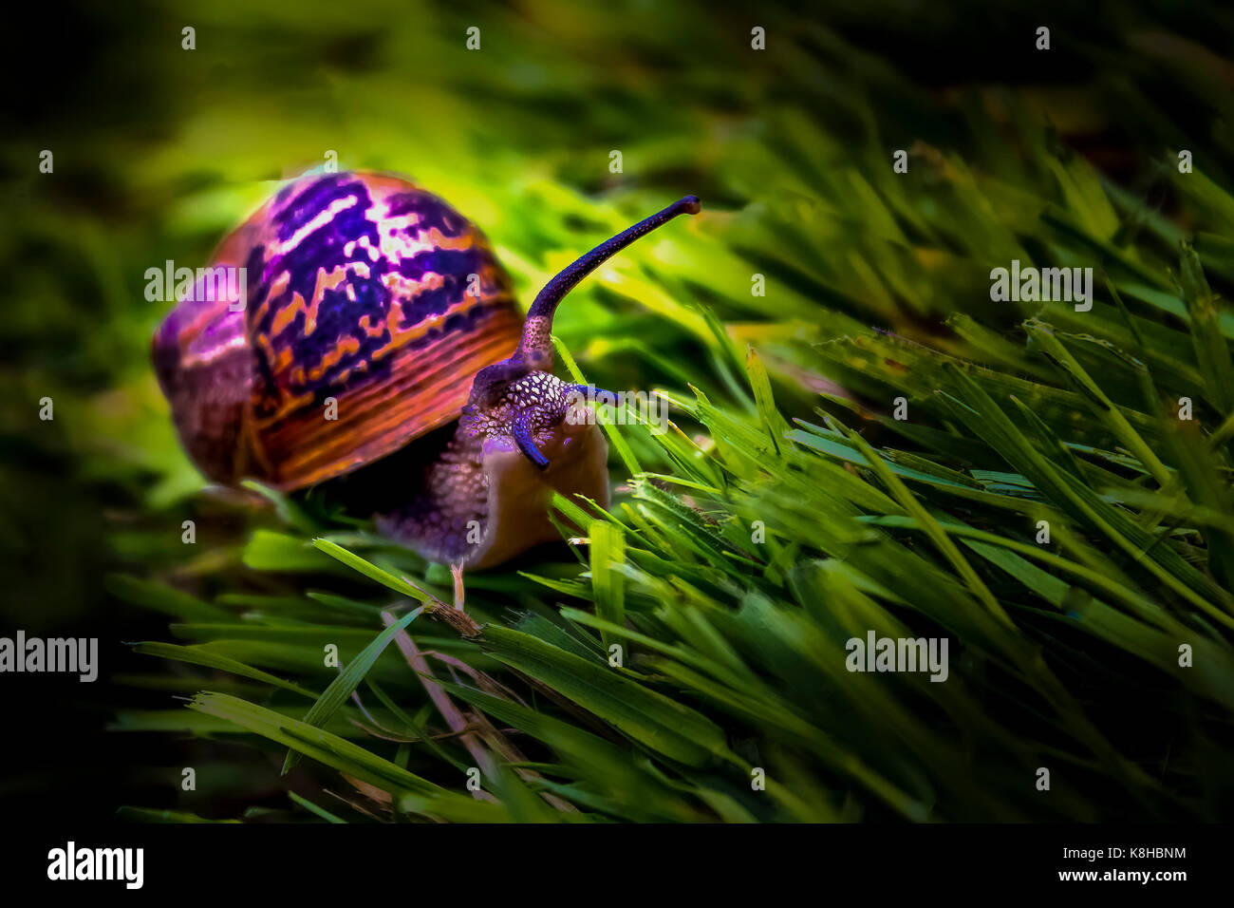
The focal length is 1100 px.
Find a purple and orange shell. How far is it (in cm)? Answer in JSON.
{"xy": [333, 331], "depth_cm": 8.6}
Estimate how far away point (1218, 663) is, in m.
0.057
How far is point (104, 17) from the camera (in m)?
0.119
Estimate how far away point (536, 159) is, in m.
0.119
